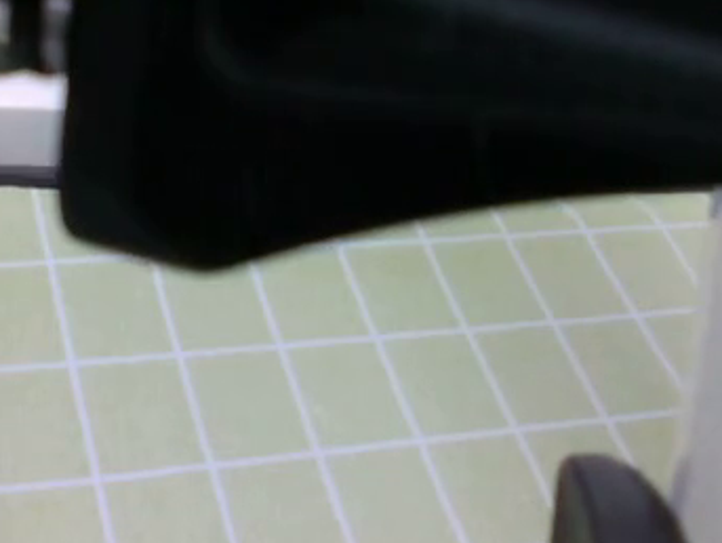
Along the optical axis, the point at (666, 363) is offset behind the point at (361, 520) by 9.6 cm.
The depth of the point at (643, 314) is 56.5 cm.
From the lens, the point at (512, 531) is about 47.1 cm away.
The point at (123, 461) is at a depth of 43.8 cm.
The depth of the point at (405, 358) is 50.8 cm.
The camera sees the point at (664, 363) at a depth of 54.9 cm.
